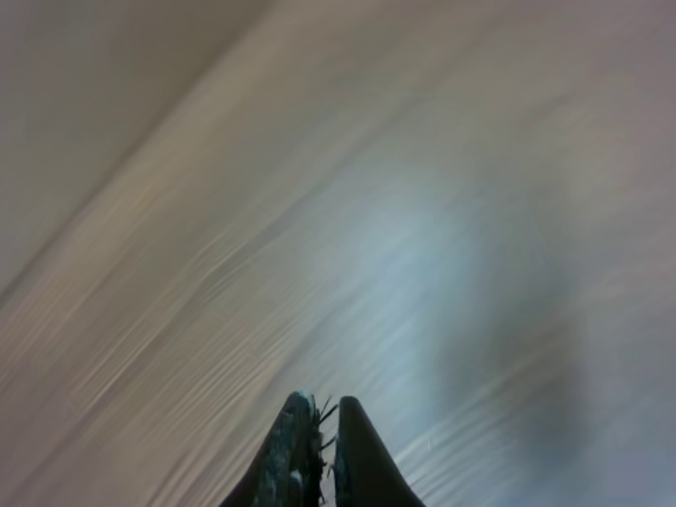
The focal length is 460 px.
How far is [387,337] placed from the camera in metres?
0.369

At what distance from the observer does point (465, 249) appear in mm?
362

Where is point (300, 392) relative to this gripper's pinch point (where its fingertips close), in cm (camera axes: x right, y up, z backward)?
(-3.0, -8.1, -28.7)

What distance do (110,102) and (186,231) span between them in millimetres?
131

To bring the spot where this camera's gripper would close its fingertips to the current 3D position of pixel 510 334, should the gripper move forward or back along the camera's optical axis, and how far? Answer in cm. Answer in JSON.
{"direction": "forward", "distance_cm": 25.2}

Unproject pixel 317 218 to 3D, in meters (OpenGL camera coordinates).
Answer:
(-0.018, 0.030, -0.396)

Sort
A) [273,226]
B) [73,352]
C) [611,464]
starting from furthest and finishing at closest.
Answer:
[73,352] > [273,226] > [611,464]

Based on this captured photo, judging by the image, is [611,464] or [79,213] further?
[79,213]

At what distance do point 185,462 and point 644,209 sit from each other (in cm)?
42.5

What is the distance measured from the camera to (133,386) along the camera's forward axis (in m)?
0.421

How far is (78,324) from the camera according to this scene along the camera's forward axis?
0.445m

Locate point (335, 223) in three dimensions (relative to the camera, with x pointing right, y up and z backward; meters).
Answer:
(-0.002, 0.026, -0.391)

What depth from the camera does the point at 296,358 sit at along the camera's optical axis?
0.386m

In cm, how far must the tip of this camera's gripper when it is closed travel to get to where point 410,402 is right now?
28.3

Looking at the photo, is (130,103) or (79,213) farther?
(79,213)

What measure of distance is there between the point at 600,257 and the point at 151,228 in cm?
38.7

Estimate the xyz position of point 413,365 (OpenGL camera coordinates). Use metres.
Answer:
(0.059, -0.088, -0.362)

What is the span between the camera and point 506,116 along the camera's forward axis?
366 mm

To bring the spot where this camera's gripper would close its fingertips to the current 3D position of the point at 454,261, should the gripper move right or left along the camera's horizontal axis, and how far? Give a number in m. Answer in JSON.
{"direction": "right", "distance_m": 0.093}

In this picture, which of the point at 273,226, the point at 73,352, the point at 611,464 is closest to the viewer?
the point at 611,464

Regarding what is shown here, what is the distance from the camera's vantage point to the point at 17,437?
0.447 m

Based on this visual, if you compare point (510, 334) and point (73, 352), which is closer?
point (510, 334)

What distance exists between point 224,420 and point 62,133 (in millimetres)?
285

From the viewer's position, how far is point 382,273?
37.6cm

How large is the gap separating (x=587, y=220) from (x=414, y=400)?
0.190 meters

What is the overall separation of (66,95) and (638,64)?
0.451 metres

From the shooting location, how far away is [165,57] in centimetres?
40.4
